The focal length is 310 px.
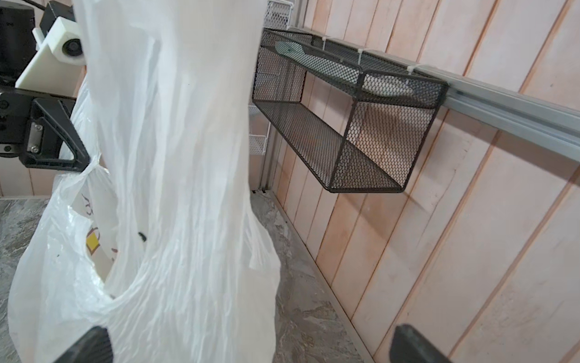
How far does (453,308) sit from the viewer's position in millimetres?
417

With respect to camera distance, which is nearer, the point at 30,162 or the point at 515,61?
the point at 30,162

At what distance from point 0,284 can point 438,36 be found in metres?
0.718

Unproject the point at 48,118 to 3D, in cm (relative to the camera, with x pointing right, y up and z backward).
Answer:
(-22.4, 5.5, -25.7)

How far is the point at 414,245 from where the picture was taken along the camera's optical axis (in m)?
0.458

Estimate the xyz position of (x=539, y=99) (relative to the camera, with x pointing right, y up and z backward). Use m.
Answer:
(0.240, 0.076, -0.328)

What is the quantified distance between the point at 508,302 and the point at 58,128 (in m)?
0.490

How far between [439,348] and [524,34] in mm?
359

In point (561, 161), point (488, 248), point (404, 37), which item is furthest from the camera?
point (404, 37)

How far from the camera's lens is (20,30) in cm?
28.1

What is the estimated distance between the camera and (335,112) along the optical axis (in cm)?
60.1

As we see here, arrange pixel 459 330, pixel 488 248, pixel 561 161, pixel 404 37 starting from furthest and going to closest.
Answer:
pixel 404 37 → pixel 459 330 → pixel 488 248 → pixel 561 161

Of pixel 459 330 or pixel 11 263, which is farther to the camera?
pixel 11 263

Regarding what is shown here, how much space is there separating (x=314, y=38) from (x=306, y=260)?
41.1 cm

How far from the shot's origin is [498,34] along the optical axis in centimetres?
35.7

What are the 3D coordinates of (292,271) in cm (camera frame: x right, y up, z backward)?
(0.0, -16.1, -60.5)

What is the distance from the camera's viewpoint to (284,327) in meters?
0.497

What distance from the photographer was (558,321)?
1.092ft

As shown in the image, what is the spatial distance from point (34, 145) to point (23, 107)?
35 mm

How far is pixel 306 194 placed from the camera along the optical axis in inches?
27.75

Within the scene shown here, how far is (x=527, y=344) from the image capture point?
35.6 cm

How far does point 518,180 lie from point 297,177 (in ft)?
1.476

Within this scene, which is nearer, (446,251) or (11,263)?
(446,251)
